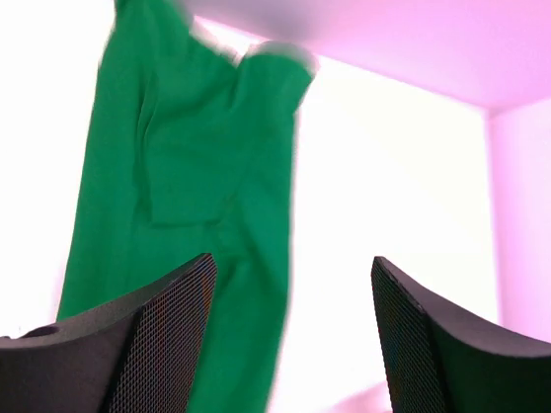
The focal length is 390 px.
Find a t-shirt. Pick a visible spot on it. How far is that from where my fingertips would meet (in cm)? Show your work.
Where the fingertips would meet: pixel (290, 262), depth ~ 14.9 cm
T-shirt: pixel (187, 176), depth ~ 40.6 cm
Ahead = object depth - fingertip depth = 40.6 - 14.9 = 25.7 cm
Right of the fingertips ~ -11.9 cm
Down from the fingertips ~ -5.9 cm
Straight-line distance = sqrt(ahead**2 + right**2 + down**2) = sqrt(25.7**2 + (-11.9)**2 + (-5.9)**2) = 28.9 cm
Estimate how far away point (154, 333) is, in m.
0.093
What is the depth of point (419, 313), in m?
0.090
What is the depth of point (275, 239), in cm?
45.7
